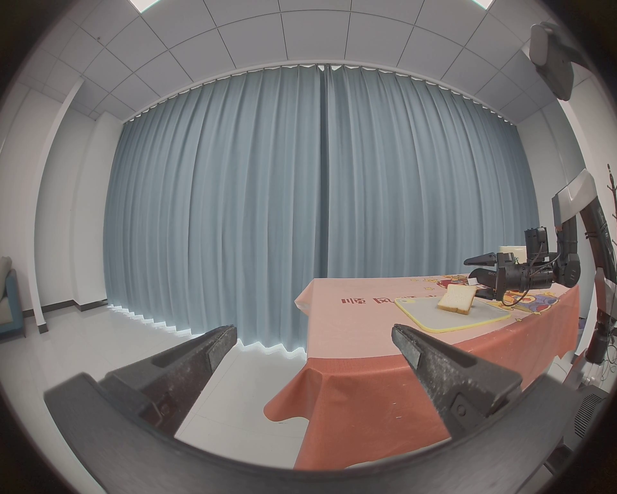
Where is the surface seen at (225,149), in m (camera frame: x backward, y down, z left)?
(-1.288, -0.859, 0.731)

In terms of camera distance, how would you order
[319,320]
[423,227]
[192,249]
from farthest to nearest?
[192,249] > [423,227] > [319,320]

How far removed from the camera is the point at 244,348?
1.28 meters

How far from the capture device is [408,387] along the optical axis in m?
0.16

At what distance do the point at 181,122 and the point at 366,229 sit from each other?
2.23 meters

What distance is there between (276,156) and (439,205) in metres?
1.45

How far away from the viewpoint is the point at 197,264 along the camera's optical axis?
130.1 centimetres

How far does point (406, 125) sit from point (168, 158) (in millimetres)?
2396

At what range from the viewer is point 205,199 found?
4.263 feet

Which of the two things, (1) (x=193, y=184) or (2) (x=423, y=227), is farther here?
(1) (x=193, y=184)

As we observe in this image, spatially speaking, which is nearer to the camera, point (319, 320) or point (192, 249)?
point (319, 320)

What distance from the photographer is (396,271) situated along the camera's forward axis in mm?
1226

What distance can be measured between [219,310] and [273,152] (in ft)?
4.62

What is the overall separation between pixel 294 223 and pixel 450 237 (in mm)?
1362

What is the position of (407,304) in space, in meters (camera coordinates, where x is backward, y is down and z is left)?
(-0.375, 0.150, -0.255)

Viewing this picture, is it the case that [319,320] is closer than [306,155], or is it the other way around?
[319,320]

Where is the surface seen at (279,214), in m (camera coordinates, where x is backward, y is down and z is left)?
(-1.269, -0.234, 0.217)

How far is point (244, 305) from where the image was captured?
1.29m

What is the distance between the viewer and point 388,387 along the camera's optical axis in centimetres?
16.1

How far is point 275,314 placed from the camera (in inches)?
50.74

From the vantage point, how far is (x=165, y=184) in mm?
1318

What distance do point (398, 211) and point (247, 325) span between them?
1.56 m

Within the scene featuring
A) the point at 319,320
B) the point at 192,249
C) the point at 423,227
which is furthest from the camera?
the point at 192,249
